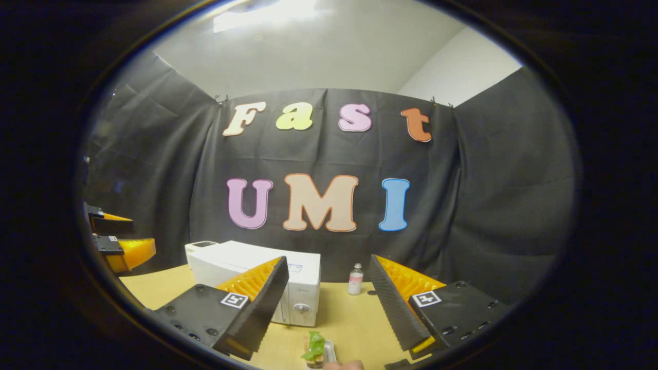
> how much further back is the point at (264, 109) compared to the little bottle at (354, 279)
12.2 in
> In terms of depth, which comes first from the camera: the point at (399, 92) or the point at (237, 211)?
the point at (237, 211)
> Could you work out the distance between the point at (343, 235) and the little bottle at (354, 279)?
10.3 in
